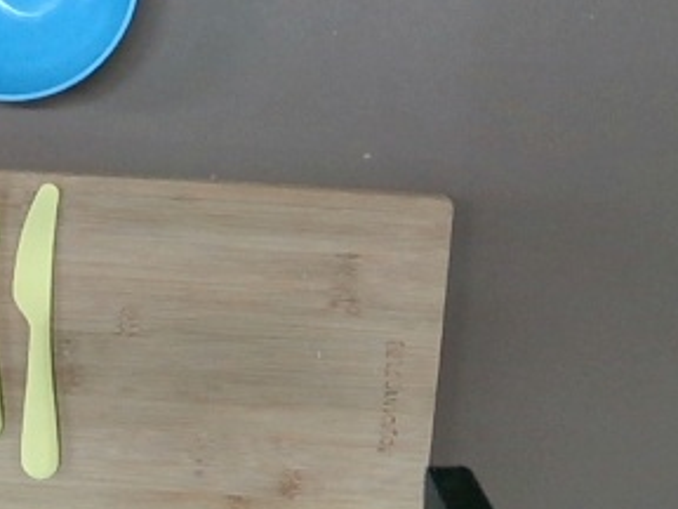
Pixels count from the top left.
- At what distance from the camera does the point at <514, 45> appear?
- 52.6 centimetres
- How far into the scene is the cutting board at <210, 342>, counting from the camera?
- 53.2 centimetres
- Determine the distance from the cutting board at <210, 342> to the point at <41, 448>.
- 11.8 centimetres
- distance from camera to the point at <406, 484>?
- 56.7 centimetres
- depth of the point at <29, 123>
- 50.4 centimetres
